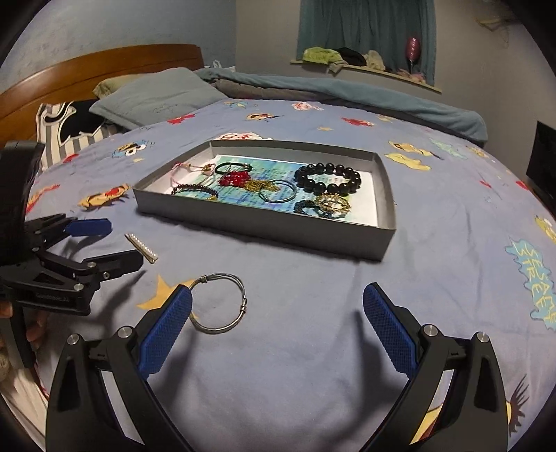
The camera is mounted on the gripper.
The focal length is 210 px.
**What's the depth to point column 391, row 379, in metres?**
It's 0.09 metres away.

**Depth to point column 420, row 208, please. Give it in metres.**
Approximately 0.23 metres.

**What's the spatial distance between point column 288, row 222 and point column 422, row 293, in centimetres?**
I'd say 12 centimetres.

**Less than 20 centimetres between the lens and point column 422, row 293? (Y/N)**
Y

